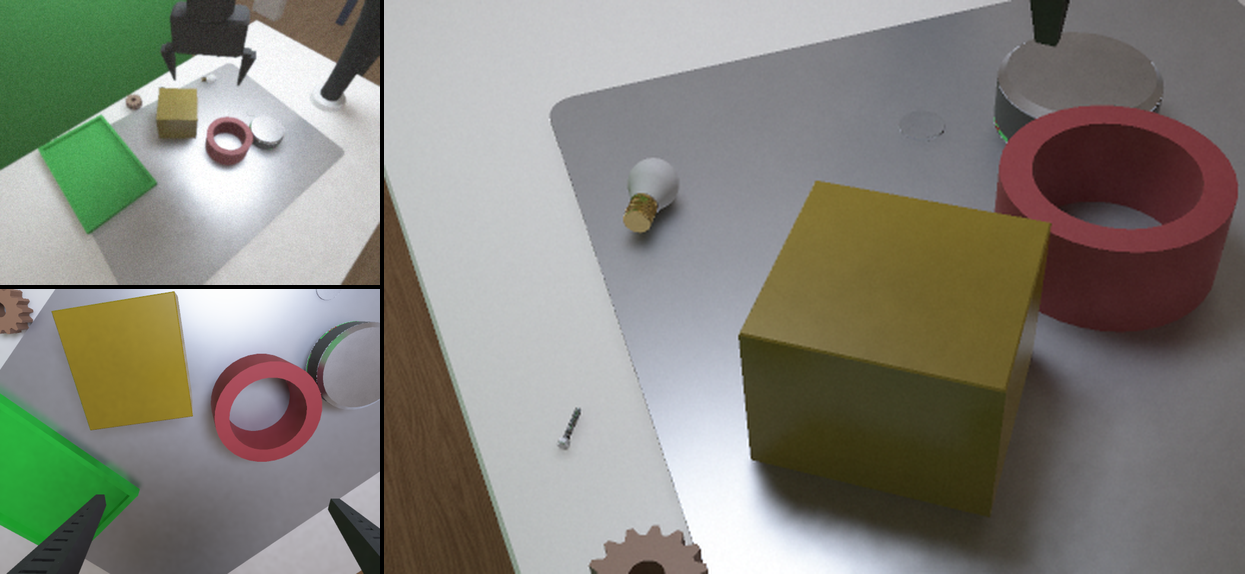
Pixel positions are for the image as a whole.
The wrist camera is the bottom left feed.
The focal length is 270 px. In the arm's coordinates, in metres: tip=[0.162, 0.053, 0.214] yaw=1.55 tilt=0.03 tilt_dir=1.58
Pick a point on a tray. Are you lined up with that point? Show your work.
Tray: pixel (50, 477)
Spot straight below the gripper: (200, 393)
Gap right in the image: about -0.192 m
Gap up in the image: about -0.112 m
Image right, in the arm's axes = (cos(yaw), sin(yaw)) = (cos(1.55), sin(1.55)) = (0.021, 1.000)
Image up, in the arm's axes = (-sin(yaw), cos(yaw)) = (-1.000, 0.021)
Move = gap right * image right + gap up * image up = -0.192 * (0.021, 1.000) + (-0.112) * (-1.000, 0.021) = (0.108, -0.194) m
Goal = tip + move = (0.162, 0.053) + (0.108, -0.194) = (0.270, -0.141) m
Distance to move = sqrt(0.108^2 + (-0.194)^2) = 0.222 m
Lined up (within 0.02 m)? 0.222 >= 0.02, so no
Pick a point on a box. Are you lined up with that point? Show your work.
Box: pixel (128, 360)
Spot straight below the gripper: (200, 393)
Gap right in the image: about -0.061 m
Gap up in the image: about 0.050 m
Image right, in the arm's axes = (cos(yaw), sin(yaw)) = (cos(1.55), sin(1.55)) = (0.021, 1.000)
Image up, in the arm's axes = (-sin(yaw), cos(yaw)) = (-1.000, 0.021)
Move = gap right * image right + gap up * image up = -0.061 * (0.021, 1.000) + 0.050 * (-1.000, 0.021) = (-0.051, -0.060) m
Goal = tip + move = (0.162, 0.053) + (-0.051, -0.060) = (0.111, -0.007) m
Distance to move = sqrt((-0.051)^2 + (-0.060)^2) = 0.079 m
Lined up (within 0.02 m)? 0.079 >= 0.02, so no
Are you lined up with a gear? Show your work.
Gear: pixel (14, 311)
Spot straight below the gripper: (200, 393)
Gap right in the image: about -0.176 m
Gap up in the image: about 0.084 m
Image right, in the arm's axes = (cos(yaw), sin(yaw)) = (cos(1.55), sin(1.55)) = (0.021, 1.000)
Image up, in the arm's axes = (-sin(yaw), cos(yaw)) = (-1.000, 0.021)
Move = gap right * image right + gap up * image up = -0.176 * (0.021, 1.000) + 0.084 * (-1.000, 0.021) = (-0.088, -0.174) m
Goal = tip + move = (0.162, 0.053) + (-0.088, -0.174) = (0.074, -0.121) m
Distance to move = sqrt((-0.088)^2 + (-0.174)^2) = 0.195 m
Lined up (within 0.02 m)? 0.195 >= 0.02, so no
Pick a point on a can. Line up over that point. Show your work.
Can: pixel (348, 365)
Spot straight below the gripper: (200, 393)
Gap right in the image: about 0.141 m
Gap up in the image: about 0.038 m
Image right, in the arm's axes = (cos(yaw), sin(yaw)) = (cos(1.55), sin(1.55)) = (0.021, 1.000)
Image up, in the arm's axes = (-sin(yaw), cos(yaw)) = (-1.000, 0.021)
Move = gap right * image right + gap up * image up = 0.141 * (0.021, 1.000) + 0.038 * (-1.000, 0.021) = (-0.035, 0.142) m
Goal = tip + move = (0.162, 0.053) + (-0.035, 0.142) = (0.127, 0.195) m
Distance to move = sqrt((-0.035)^2 + 0.142^2) = 0.146 m
Already lined up (within 0.02 m)? 0.146 >= 0.02, so no
